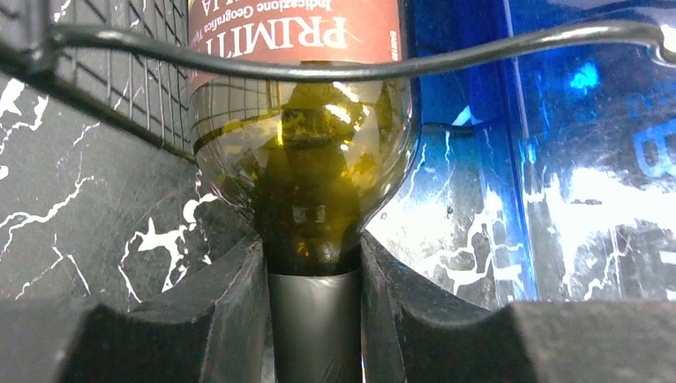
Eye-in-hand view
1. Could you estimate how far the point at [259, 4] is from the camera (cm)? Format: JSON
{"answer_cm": 10}
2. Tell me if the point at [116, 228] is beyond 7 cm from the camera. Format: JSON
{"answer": true}
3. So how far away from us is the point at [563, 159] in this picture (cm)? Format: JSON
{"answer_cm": 12}
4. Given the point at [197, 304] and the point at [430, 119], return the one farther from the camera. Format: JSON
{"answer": "point at [430, 119]"}
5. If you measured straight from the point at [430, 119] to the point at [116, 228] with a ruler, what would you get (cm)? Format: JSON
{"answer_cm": 16}
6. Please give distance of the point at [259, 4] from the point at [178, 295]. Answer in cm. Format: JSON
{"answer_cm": 7}
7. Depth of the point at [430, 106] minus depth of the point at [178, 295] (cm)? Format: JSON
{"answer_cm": 11}
